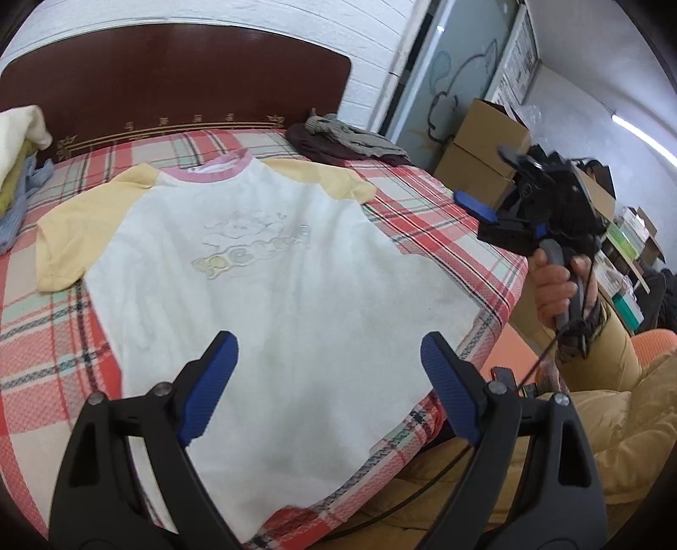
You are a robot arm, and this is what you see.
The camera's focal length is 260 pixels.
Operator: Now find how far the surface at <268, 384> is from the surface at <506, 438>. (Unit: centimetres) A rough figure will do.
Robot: Approx. 14 cm
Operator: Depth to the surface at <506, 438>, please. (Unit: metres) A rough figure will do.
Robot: Approx. 0.05 m
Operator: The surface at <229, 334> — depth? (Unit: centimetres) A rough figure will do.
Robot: Approx. 11 cm
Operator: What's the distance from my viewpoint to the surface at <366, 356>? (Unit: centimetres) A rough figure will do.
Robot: Approx. 19 cm
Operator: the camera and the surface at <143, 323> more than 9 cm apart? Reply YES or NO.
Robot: YES
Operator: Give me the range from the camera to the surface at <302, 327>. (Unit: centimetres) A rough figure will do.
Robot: Approx. 20 cm
